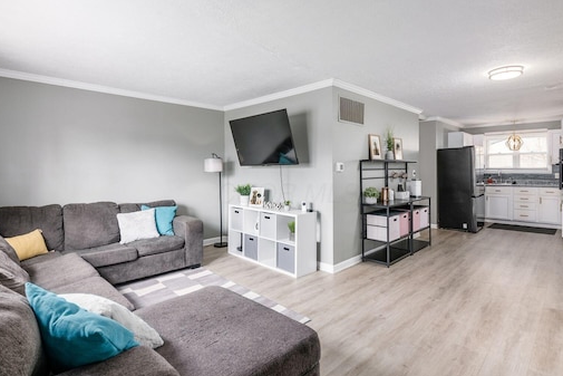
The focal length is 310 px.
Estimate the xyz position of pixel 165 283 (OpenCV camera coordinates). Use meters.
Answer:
(-1.31, 1.09, 3.57)

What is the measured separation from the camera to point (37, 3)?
2.16 meters

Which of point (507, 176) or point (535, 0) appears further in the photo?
point (507, 176)

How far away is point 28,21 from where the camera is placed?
7.94 feet

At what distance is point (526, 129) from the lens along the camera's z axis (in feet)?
23.3

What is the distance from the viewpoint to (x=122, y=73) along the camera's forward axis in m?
3.61

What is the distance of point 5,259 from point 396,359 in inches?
101

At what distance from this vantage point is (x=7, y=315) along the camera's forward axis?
0.96 m

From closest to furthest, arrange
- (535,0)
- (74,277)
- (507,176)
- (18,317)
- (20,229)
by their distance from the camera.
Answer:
(18,317), (535,0), (74,277), (20,229), (507,176)

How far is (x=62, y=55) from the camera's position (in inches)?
121

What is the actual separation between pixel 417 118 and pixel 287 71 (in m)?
3.33

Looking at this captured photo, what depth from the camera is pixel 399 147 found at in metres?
5.07

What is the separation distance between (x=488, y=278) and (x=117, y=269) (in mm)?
4240

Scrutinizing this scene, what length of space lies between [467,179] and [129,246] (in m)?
6.07

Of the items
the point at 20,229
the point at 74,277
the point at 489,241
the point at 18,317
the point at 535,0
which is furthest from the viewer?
the point at 489,241

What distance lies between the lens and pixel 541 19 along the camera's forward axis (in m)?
2.34

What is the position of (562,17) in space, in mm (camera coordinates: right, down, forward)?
(2079, -1260, 2297)

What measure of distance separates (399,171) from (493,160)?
3.99 metres

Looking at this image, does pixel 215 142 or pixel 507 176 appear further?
pixel 507 176

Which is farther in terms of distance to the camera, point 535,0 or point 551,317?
point 551,317

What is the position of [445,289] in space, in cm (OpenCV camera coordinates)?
(176, 109, 331)

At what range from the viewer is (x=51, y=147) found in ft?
12.7

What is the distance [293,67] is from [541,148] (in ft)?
22.6
